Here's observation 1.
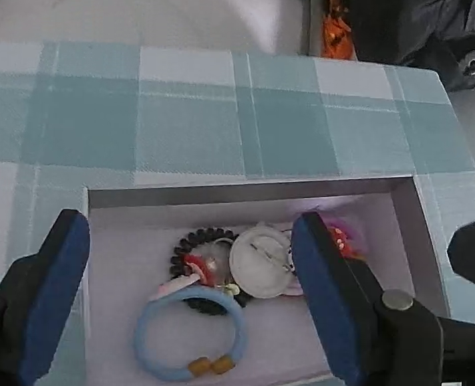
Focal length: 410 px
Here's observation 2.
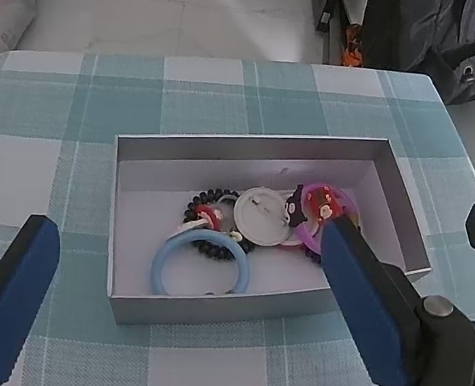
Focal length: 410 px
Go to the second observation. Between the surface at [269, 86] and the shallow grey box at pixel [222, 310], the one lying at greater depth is the surface at [269, 86].
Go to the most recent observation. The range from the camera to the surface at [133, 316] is 22 centimetres.
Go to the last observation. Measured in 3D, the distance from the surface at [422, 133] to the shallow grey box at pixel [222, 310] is 26 centimetres.
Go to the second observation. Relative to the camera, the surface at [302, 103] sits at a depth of 36 centimetres.
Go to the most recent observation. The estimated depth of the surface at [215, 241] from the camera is 26 centimetres.
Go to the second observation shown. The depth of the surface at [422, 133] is 37 centimetres.
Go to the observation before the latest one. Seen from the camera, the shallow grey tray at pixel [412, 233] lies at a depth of 23 centimetres.
